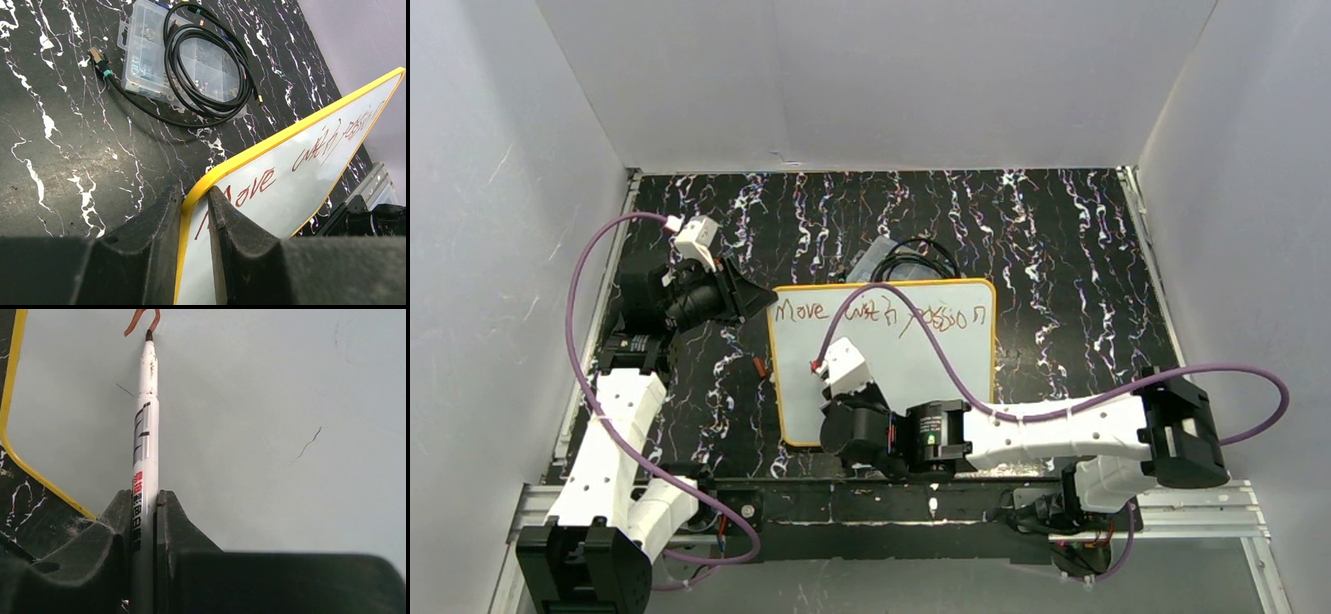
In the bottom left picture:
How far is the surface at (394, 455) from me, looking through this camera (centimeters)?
15.4 cm

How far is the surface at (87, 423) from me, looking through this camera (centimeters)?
20.1 cm

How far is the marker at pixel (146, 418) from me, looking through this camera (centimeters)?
14.1 cm

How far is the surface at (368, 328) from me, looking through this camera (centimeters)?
13.1 cm

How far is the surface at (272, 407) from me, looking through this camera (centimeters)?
15.9 cm

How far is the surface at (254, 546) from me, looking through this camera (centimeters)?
20.6 cm

